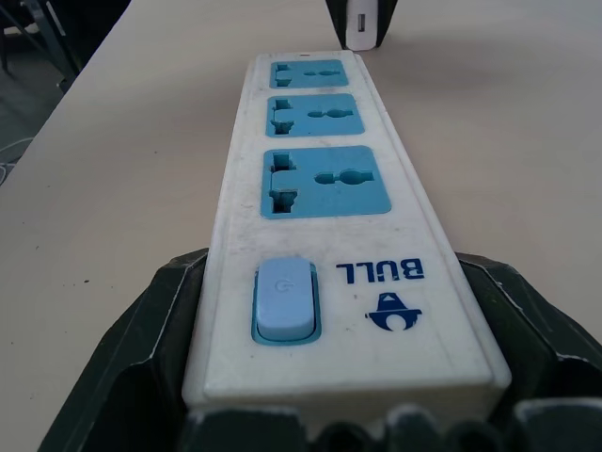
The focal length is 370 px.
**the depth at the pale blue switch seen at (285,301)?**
approximately 0.071 m

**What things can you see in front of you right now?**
I can see a white power strip with blue sockets and a switch, dark gripper parts around it, a white and black object at the far end, and a pale tabletop.

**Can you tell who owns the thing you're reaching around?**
No, I can't tell from the photo who owns it.

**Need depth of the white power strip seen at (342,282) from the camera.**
approximately 0.077 m

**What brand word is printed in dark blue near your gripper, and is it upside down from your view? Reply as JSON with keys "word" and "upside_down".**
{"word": "BULL", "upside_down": true}

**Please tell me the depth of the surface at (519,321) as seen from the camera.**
approximately 0.064 m

